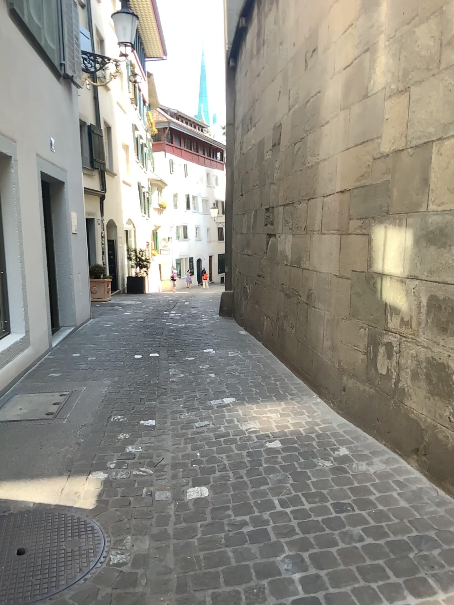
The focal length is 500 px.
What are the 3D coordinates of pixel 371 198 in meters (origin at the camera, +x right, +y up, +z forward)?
(0.89, 0.64, 3.13)

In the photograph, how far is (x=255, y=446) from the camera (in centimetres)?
311

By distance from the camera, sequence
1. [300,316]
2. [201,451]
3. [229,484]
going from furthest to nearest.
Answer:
[300,316] → [201,451] → [229,484]

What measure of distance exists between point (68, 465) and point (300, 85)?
374 centimetres

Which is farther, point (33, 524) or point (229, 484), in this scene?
point (229, 484)

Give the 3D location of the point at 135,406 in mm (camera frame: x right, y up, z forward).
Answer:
(-733, -832, 3947)

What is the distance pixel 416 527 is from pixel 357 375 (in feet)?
4.12

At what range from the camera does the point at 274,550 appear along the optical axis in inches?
82.7

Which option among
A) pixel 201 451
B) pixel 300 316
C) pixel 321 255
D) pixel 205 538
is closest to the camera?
pixel 205 538

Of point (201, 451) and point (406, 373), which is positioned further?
point (201, 451)

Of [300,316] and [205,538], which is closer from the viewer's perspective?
[205,538]

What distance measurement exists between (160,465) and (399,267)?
1785 millimetres

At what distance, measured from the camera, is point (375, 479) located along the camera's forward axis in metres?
2.62

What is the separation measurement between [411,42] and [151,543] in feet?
9.25

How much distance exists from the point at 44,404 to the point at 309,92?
3381 mm

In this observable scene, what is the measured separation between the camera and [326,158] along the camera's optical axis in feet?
12.6

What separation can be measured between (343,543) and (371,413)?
1176 millimetres

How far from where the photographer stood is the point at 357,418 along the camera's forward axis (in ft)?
11.0

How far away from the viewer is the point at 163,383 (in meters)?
4.60

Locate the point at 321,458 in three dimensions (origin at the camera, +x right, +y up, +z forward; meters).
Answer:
(0.54, -0.91, 2.89)

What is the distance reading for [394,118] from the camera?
284 centimetres

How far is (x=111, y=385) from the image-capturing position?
452cm

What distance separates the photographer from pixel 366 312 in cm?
321
